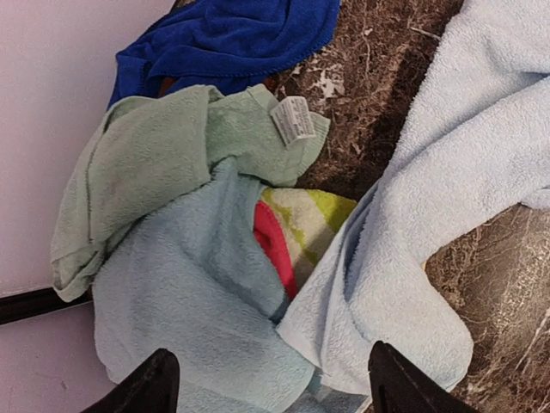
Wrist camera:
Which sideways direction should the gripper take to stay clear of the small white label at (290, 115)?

left

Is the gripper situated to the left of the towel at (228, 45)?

no

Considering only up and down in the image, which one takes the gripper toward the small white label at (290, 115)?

up

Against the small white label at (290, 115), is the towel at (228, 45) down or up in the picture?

up

